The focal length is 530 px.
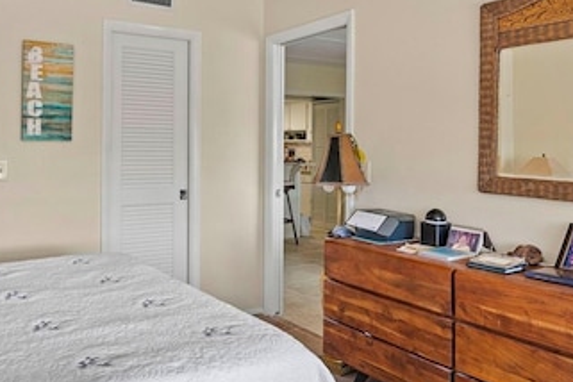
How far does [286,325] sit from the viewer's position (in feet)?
13.1

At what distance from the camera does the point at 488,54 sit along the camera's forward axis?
8.70 ft

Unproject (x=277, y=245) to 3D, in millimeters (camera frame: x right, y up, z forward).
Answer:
(-92, -401, 4107)

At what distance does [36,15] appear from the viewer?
3.01 metres

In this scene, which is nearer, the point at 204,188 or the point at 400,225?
the point at 400,225

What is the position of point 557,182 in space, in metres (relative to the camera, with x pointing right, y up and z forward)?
(1.12, 0.05, 2.47)

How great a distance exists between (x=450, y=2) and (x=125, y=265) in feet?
6.85

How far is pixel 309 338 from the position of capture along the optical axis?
148 inches

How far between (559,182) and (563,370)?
2.56 feet

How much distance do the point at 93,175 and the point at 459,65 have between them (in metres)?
2.24

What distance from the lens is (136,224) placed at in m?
3.59

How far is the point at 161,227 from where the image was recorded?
371 centimetres

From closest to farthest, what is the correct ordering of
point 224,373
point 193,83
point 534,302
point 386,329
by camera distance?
1. point 224,373
2. point 534,302
3. point 386,329
4. point 193,83

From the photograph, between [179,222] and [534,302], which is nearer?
[534,302]

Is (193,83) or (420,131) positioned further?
(193,83)

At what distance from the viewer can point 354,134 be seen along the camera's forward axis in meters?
3.35

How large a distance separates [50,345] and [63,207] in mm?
1879

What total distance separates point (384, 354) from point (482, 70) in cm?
143

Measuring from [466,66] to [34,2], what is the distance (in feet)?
8.13

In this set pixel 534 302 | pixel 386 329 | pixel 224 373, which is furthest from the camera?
pixel 386 329

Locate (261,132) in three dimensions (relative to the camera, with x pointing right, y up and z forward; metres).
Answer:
(-0.21, 0.45, 4.11)

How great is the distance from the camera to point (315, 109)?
8134 mm

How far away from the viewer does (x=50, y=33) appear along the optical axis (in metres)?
3.07
